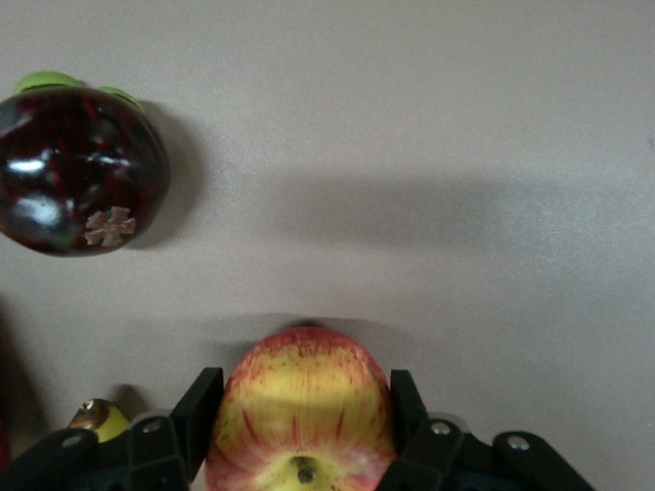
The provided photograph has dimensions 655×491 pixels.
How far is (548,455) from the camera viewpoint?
3.92 inches

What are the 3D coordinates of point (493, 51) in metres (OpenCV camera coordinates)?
(0.070, -0.085, 0.168)

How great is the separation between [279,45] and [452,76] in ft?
0.24

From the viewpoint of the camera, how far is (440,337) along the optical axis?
0.18 m

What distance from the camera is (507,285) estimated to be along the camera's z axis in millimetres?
182

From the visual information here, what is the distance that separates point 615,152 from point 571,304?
0.232 ft

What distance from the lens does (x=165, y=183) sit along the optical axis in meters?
0.15

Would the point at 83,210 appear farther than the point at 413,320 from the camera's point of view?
No

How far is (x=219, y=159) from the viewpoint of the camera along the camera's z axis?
172 millimetres

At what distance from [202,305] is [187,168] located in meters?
0.06

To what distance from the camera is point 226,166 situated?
172mm

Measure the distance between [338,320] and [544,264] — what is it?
0.323ft

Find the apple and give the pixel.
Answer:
(302, 409)

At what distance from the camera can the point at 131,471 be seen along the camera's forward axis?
0.09 m

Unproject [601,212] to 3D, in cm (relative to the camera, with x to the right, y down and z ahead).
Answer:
(12.3, -1.7, 17.8)

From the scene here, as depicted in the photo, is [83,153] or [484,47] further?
[484,47]

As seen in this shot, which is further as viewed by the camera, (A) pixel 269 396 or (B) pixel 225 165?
(B) pixel 225 165

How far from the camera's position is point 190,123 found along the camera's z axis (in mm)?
169
